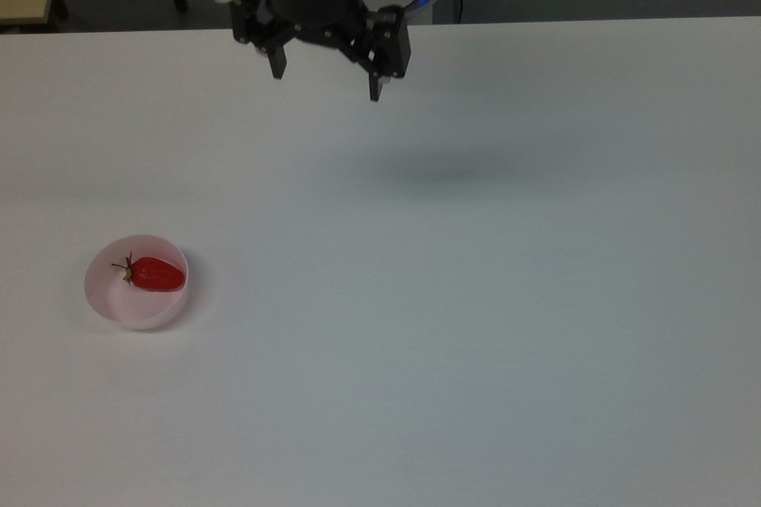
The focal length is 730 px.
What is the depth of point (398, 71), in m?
0.624
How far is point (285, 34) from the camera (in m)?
0.608
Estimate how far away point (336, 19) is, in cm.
56.1
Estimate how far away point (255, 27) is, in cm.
63.5
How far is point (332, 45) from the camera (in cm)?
61.6
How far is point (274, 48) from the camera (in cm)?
65.0
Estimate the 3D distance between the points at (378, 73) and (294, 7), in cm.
10.6
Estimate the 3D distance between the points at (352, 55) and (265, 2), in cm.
7.9
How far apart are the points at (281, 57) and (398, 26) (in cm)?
13.7
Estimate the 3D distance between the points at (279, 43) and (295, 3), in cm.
8.3
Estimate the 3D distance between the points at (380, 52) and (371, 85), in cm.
3.1
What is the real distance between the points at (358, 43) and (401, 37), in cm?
4.1
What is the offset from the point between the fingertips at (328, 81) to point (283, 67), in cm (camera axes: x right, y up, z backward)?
-4.2, 1.3, 0.1
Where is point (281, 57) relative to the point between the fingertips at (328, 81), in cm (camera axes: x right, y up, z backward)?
-4.1, 1.9, 1.2
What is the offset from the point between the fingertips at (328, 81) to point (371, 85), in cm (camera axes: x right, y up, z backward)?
4.2, -1.1, 2.8
